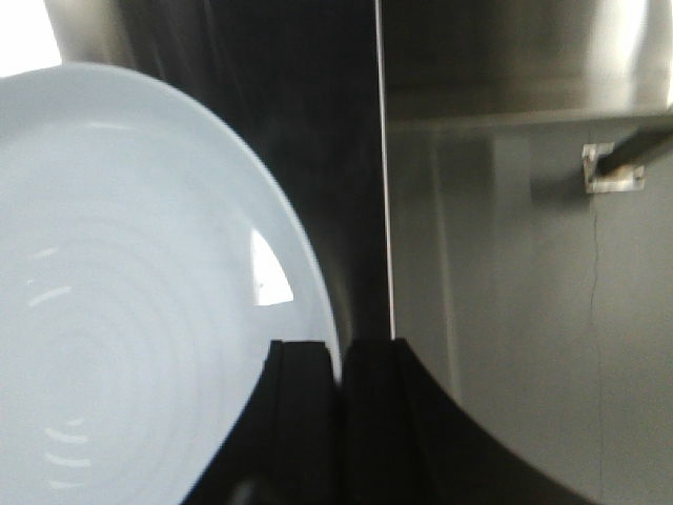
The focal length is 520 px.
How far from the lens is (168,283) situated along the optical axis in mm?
166

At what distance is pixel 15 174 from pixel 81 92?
41 mm

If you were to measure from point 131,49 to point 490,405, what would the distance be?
3.043ft

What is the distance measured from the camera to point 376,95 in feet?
0.616

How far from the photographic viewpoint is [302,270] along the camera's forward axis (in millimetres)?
152

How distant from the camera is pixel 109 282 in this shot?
0.170 m

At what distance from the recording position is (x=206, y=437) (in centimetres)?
15.6

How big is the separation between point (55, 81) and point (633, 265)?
3.423 feet

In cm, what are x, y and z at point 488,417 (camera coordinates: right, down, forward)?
(27.7, 33.5, 96.2)

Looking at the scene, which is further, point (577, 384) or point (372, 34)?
point (577, 384)

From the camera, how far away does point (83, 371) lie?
0.555ft

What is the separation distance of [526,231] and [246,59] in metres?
0.918

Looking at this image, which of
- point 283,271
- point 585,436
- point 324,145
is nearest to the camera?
point 283,271

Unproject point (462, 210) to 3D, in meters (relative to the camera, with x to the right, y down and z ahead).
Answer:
(0.250, -0.047, 1.042)

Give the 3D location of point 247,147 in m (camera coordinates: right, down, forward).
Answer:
(-0.031, -0.030, 0.182)

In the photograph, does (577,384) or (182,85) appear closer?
(182,85)

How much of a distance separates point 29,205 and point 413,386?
5.77 inches

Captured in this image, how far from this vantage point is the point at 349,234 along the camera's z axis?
0.593 ft

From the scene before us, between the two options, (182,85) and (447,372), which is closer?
(182,85)

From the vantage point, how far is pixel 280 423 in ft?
0.280

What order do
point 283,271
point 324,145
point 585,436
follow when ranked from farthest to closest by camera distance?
point 585,436
point 324,145
point 283,271

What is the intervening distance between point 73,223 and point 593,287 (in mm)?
991

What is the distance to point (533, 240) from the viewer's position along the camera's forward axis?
1013 mm
